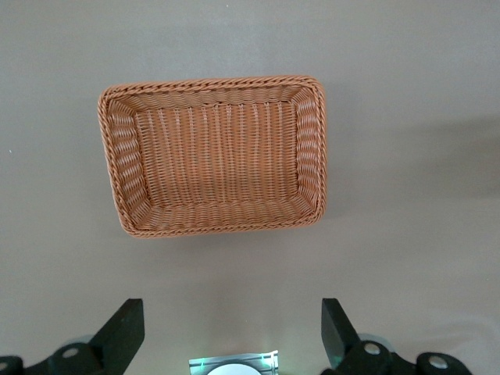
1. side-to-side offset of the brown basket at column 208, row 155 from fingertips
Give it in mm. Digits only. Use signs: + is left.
67
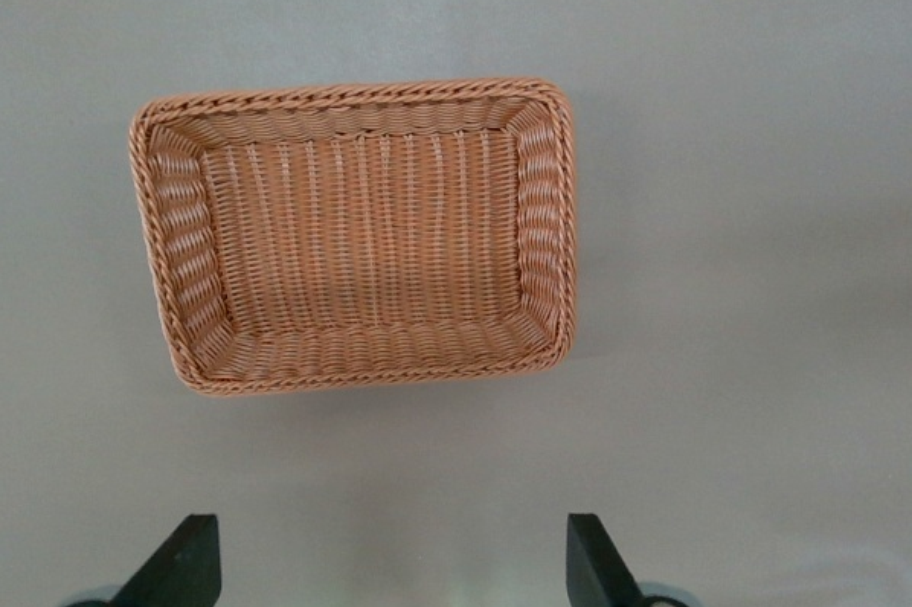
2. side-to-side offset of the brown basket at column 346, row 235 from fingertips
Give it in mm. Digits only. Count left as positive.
67
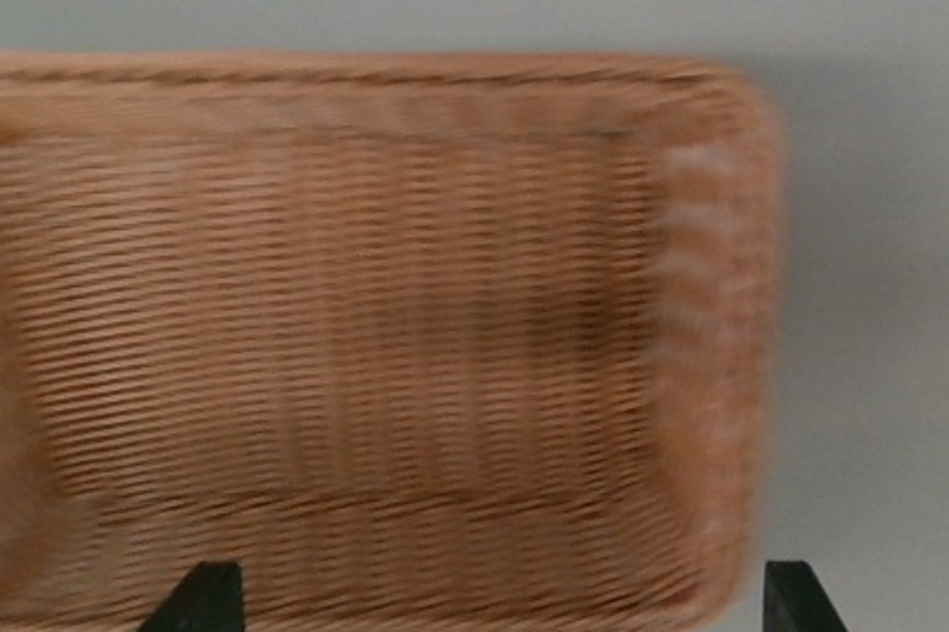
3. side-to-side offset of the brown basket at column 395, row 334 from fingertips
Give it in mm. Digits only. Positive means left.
63
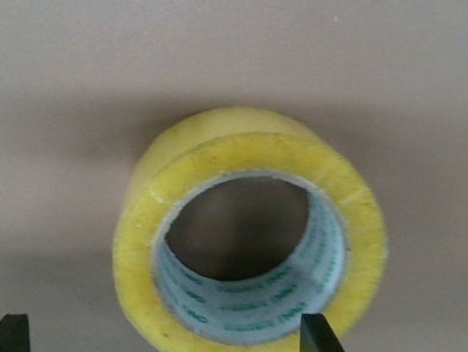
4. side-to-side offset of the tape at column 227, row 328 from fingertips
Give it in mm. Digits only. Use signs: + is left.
-25
